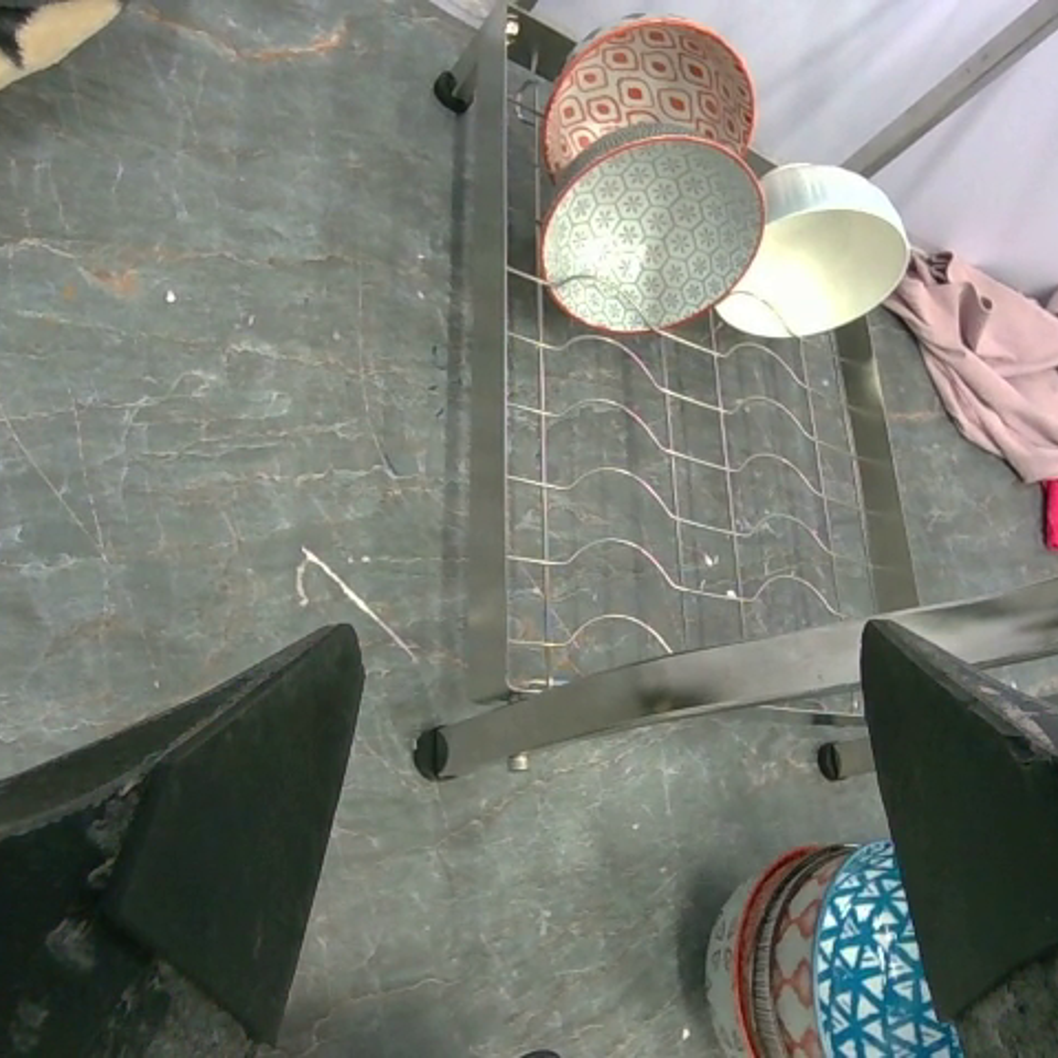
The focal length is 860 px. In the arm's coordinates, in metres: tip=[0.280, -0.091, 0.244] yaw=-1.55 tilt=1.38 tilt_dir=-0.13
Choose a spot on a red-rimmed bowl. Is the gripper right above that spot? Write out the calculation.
Red-rimmed bowl: at (646, 67)
Where the gripper would land: (229, 800)
Error right in the image ~ 0.118 m
Error up in the image ~ 0.378 m
Image right, in the arm's axes = (cos(yaw), sin(yaw)) = (cos(-1.55), sin(-1.55)) = (0.021, -1.000)
Image up, in the arm's axes = (-sin(yaw), cos(yaw)) = (1.000, 0.021)
Move = error right * image right + error up * image up = 0.118 * (0.021, -1.000) + 0.378 * (1.000, 0.021) = (0.380, -0.110) m
Target = tip + move = (0.280, -0.091) + (0.380, -0.110) = (0.660, -0.201) m
Length of the move = sqrt(0.380**2 + (-0.110)**2) = 0.396 m
Lined up (within 0.02 m)? 0.396 >= 0.02, so no
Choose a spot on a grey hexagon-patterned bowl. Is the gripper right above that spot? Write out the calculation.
Grey hexagon-patterned bowl: at (653, 225)
Where the gripper would land: (229, 800)
Error right in the image ~ 0.149 m
Error up in the image ~ 0.310 m
Image right, in the arm's axes = (cos(yaw), sin(yaw)) = (cos(-1.55), sin(-1.55)) = (0.021, -1.000)
Image up, in the arm's axes = (-sin(yaw), cos(yaw)) = (1.000, 0.021)
Move = error right * image right + error up * image up = 0.149 * (0.021, -1.000) + 0.310 * (1.000, 0.021) = (0.313, -0.142) m
Target = tip + move = (0.280, -0.091) + (0.313, -0.142) = (0.593, -0.233) m
Length of the move = sqrt(0.313**2 + (-0.142)**2) = 0.344 m
Lined up (within 0.02 m)? 0.344 >= 0.02, so no
